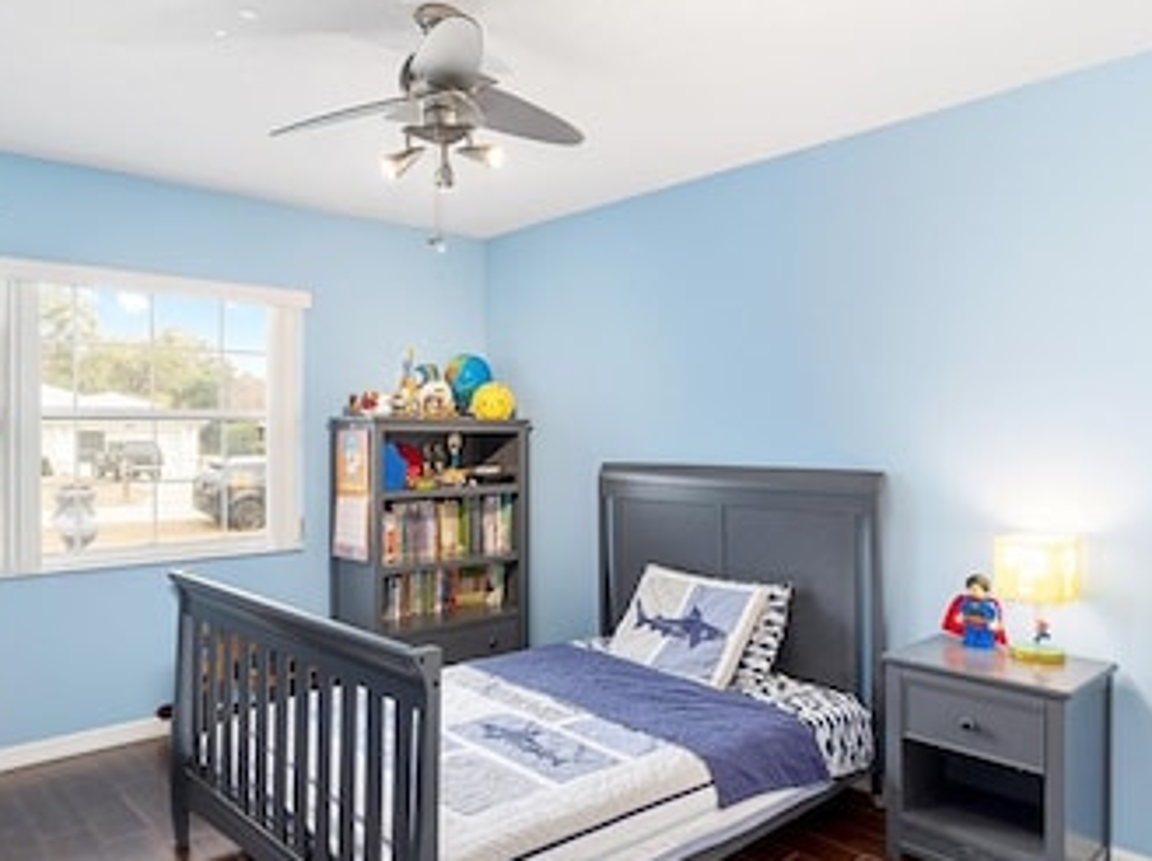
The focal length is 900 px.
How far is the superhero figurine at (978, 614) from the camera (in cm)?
307.3
